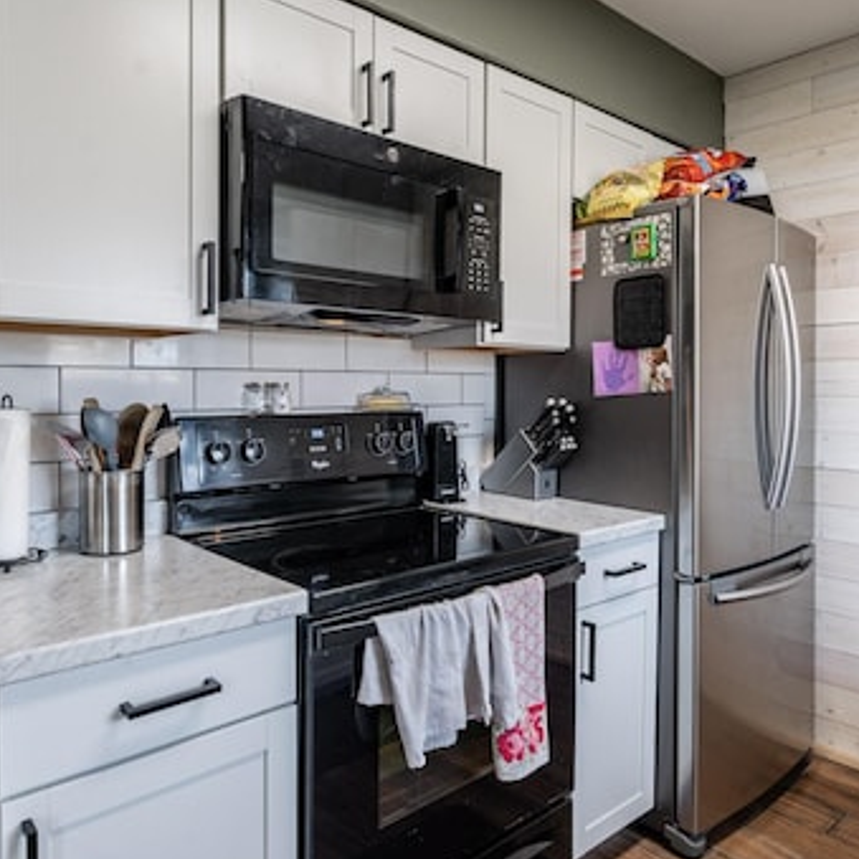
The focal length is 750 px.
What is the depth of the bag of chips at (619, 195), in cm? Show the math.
Opposite edges: (575, 206), (662, 183)
Physical span ≈ 26.4 cm
Apparent span = √((662 - 575)² + (206 - 183)²) = 90 px
Depth = focal length · physical span / apparent span = 750 · 26.4 / 90 = 220.0 cm
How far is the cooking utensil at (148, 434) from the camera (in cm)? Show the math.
Opposite edges: (157, 404), (134, 471)
Physical span ≈ 14.3 cm
Apparent span = √((157 - 134)² + (471 - 404)²) = 71 px
Depth = focal length · physical span / apparent span = 750 · 14.3 / 71 = 151.1 cm
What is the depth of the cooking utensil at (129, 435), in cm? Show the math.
Opposite edges: (139, 402), (117, 467)
Physical span ≈ 14.0 cm
Apparent span = √((139 - 117)² + (467 - 402)²) = 69 px
Depth = focal length · physical span / apparent span = 750 · 14.0 / 69 = 152.2 cm
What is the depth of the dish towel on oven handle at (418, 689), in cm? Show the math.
Opposite edges: (422, 604), (421, 767)
Physical span ≈ 30.0 cm
Apparent span = √((422 - 421)² + (767 - 604)²) = 163 px
Depth = focal length · physical span / apparent span = 750 · 30.0 / 163 = 138.0 cm
